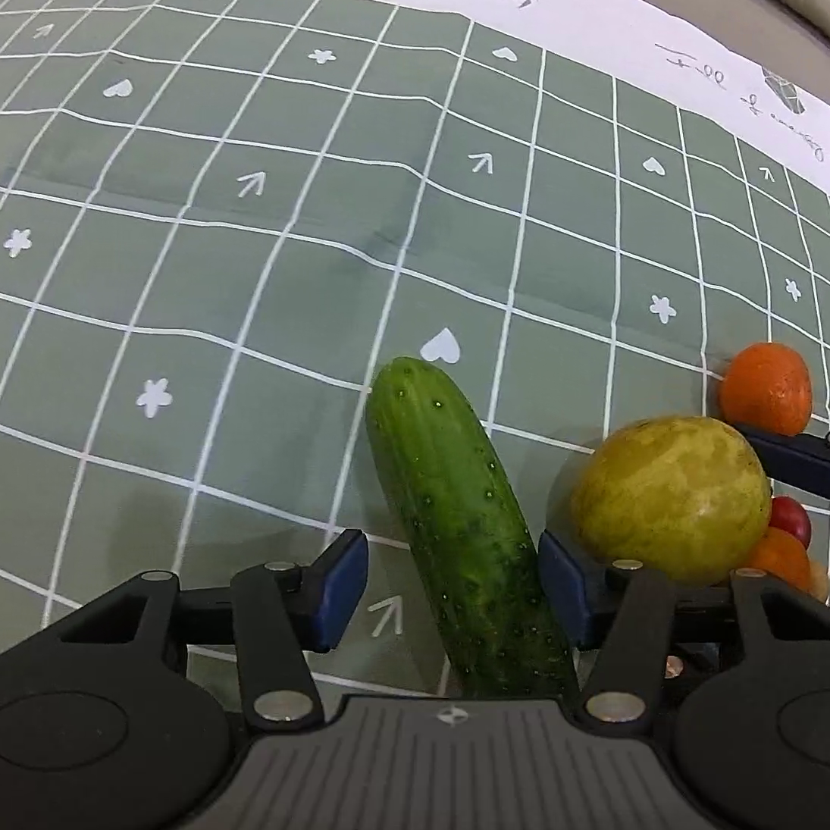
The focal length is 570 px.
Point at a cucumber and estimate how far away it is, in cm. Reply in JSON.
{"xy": [442, 477], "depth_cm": 15.5}
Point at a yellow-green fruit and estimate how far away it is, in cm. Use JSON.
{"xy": [674, 494], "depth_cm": 16.1}
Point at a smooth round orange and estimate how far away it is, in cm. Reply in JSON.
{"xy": [766, 384], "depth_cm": 20.8}
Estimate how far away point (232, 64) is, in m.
0.24
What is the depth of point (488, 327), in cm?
22.1
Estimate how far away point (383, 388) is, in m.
0.17
